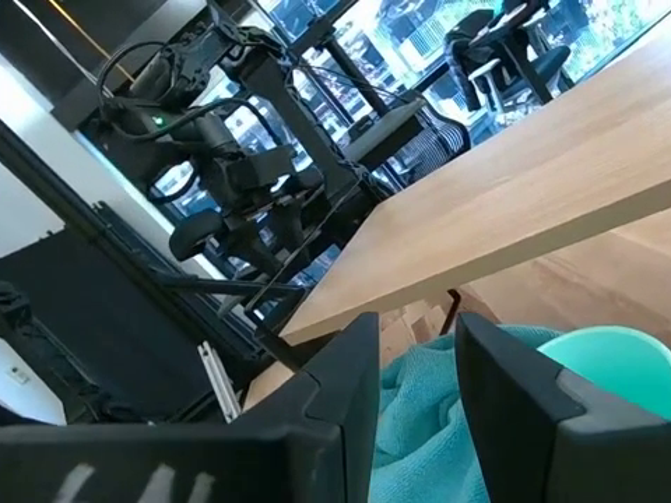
**The spot at pixel (119,27) and the spot at pixel (297,404): which is further from the camera?**
spot at pixel (119,27)

**Give me the range from the camera to the spot at pixel (403,46). Use m. Roughly is fine. Leave out the unit.**
3.4

**From where this photo was taken, how far away is the spot at pixel (585,30)? Use m. Roughly is fine. Leave out the unit.**
3.2

**Looking at this photo, what's the depth of the spot at pixel (510,76)? Use m. Roughly is fine. Leave out the unit.**
3.1

